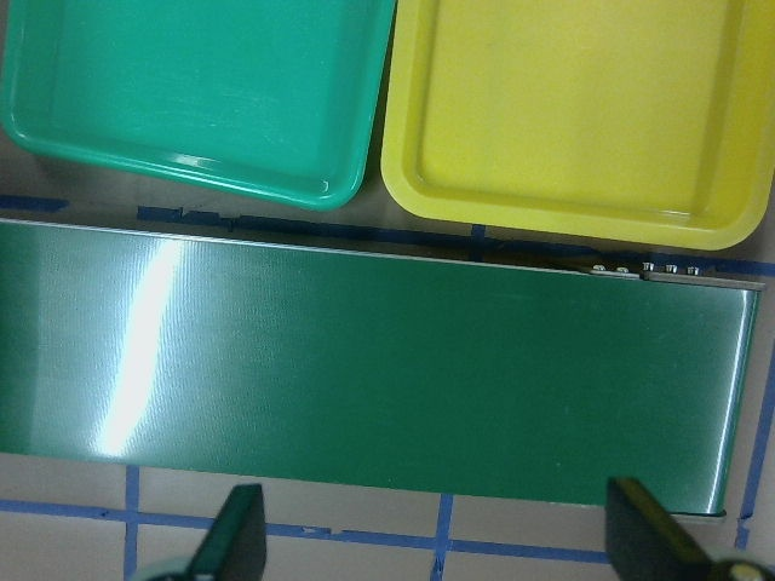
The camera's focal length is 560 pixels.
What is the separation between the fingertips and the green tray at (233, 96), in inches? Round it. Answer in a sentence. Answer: The distance from the fingertips to the green tray at (233, 96) is 13 in.
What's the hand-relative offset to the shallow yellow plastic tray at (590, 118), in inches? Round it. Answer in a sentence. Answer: In the tool frame, the shallow yellow plastic tray at (590, 118) is offset from the fingertips by 5 in right, 6 in up and 10 in forward.
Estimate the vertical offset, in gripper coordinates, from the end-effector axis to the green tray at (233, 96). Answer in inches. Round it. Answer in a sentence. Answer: The up/down move of the end effector in its own frame that lines it up with the green tray at (233, 96) is 7 in up.
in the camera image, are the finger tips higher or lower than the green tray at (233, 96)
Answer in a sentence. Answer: In the camera image, the finger tips appear lower than the green tray at (233, 96).
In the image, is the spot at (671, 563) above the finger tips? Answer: No.
